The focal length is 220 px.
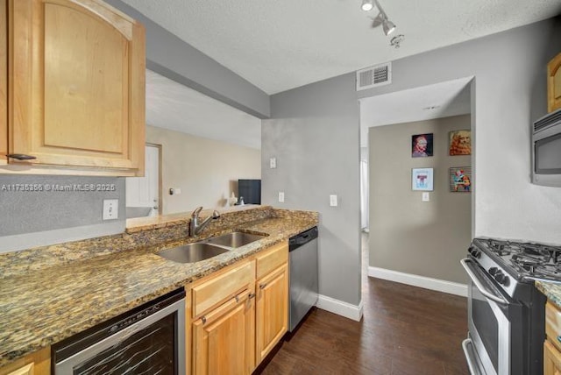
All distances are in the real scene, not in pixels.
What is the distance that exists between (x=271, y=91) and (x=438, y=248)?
283 cm

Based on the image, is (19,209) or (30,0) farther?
(19,209)

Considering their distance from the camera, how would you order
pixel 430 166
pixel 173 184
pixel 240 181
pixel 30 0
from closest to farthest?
pixel 30 0, pixel 430 166, pixel 173 184, pixel 240 181

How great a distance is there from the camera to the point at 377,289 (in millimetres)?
2768

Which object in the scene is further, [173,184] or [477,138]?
[173,184]

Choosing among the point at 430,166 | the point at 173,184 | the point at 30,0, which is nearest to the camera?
the point at 30,0

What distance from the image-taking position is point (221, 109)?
3.19m

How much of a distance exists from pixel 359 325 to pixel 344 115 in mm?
2077

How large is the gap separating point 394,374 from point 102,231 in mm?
2162

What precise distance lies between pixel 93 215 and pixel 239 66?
1.70 m

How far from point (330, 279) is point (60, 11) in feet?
8.81

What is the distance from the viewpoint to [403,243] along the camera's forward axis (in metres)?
2.93

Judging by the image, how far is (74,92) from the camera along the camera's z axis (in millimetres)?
985

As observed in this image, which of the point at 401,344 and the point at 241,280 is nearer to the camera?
the point at 241,280

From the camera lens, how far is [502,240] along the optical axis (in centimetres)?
157

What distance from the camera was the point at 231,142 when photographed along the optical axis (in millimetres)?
5961

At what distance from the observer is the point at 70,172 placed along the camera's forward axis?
1.00 meters

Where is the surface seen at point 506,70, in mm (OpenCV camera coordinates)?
(1652, -856, 1593)

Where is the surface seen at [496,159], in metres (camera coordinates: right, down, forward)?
(1.60, -0.21, 1.61)

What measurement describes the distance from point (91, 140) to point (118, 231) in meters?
0.62

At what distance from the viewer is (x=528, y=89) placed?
1.53 metres

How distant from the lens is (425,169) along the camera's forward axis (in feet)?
9.10

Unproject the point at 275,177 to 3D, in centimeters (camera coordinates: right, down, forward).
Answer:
(-6, -12, 267)
